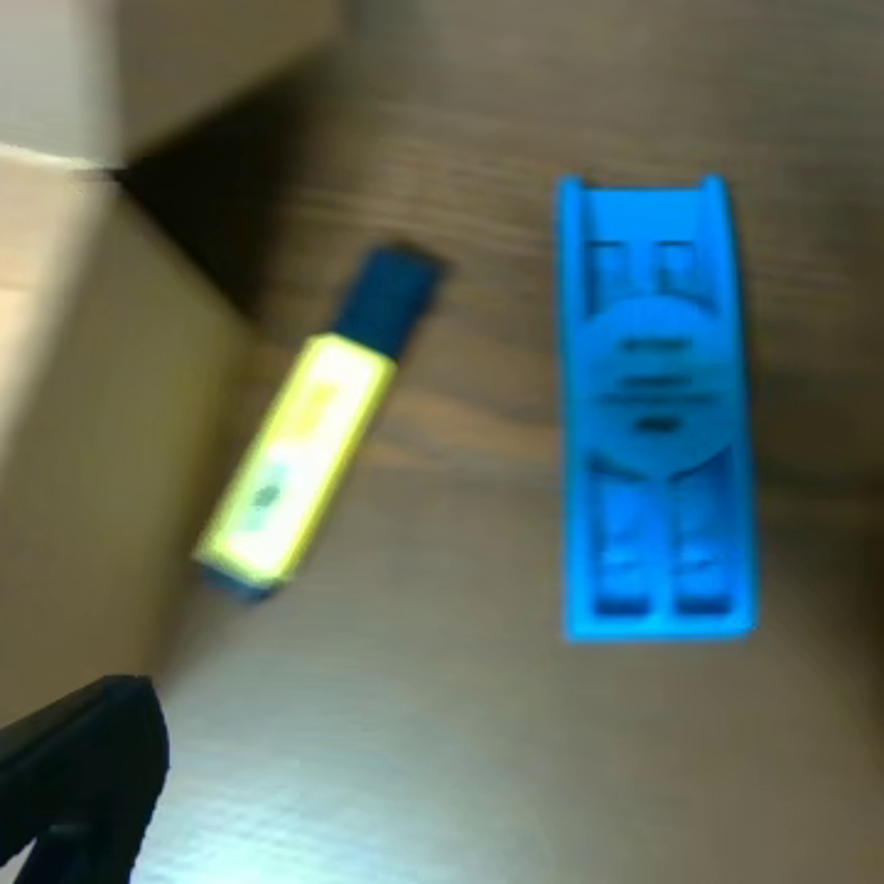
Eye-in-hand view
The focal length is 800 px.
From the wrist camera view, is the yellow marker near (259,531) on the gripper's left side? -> Yes.
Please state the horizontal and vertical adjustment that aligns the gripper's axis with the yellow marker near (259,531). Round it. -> 8 cm to the left, then 5 cm down.
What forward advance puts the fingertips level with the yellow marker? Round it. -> 13 cm.
